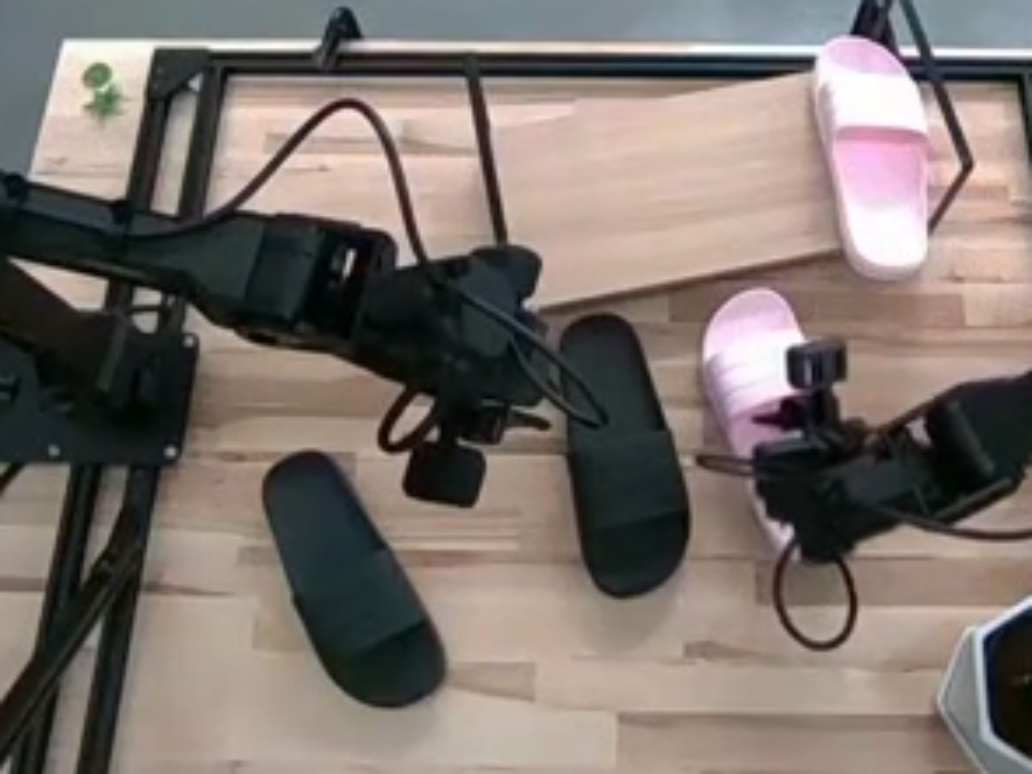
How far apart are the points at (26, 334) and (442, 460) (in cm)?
32.9
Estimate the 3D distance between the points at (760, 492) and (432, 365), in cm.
29.1
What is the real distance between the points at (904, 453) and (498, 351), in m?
0.29
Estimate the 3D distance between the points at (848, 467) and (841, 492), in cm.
3.1
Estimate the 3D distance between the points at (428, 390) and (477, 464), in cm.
6.0
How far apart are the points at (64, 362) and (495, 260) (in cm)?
35.8
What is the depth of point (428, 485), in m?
0.75
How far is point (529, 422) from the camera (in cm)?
82.4
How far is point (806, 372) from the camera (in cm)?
88.3
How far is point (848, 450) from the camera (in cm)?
85.0
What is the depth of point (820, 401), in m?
0.90
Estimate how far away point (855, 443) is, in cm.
85.0
